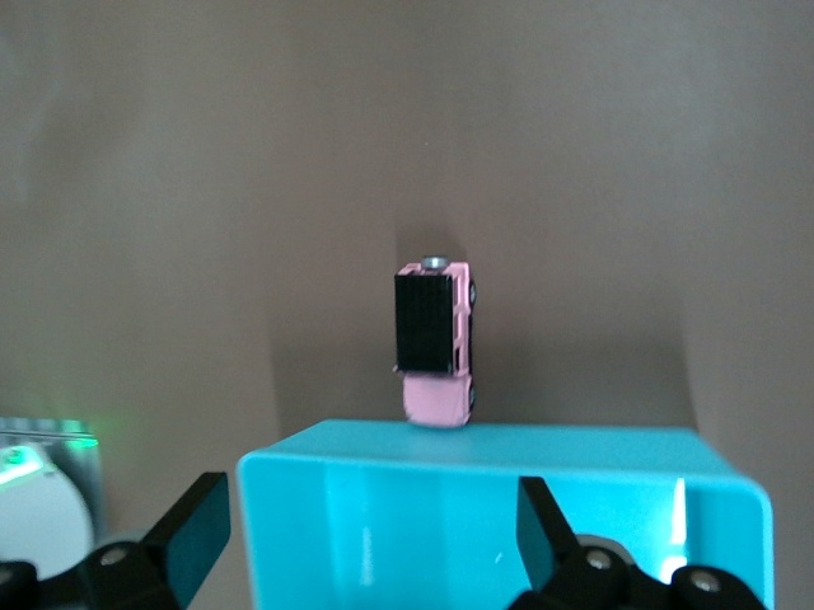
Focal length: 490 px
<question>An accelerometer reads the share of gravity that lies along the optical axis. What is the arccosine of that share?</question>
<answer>19°</answer>
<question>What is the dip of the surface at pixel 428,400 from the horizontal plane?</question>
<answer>5°</answer>
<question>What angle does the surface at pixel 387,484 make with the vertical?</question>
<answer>89°</answer>
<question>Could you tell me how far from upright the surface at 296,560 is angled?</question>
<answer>4°</answer>
